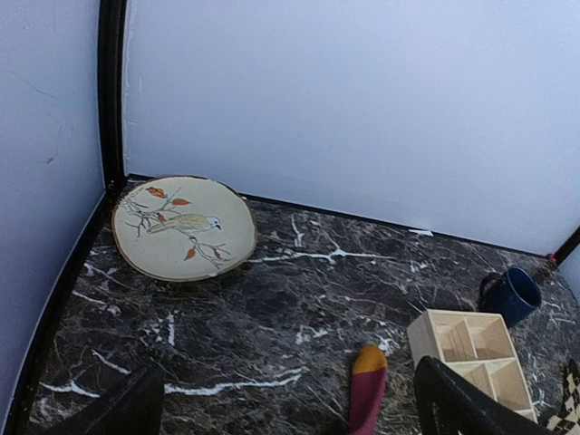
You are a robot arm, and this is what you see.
In image terms, is the sock left of the end effector? Return JSON. -> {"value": false}
Suppose you drive the end effector forward by 38 cm. Would you still come up short of the sock? Return JSON. -> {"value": false}
